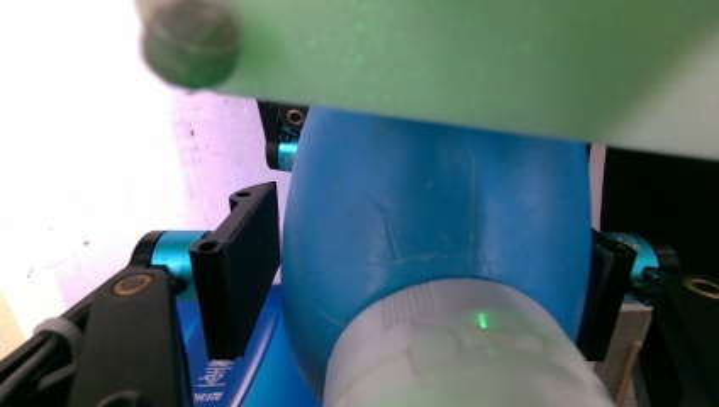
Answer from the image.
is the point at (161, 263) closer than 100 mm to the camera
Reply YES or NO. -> YES
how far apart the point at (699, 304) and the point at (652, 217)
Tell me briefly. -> ~355 mm
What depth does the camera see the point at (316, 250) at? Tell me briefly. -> The camera is 70 mm from the point at (316, 250).
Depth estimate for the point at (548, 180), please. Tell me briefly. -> Close to 67 mm.
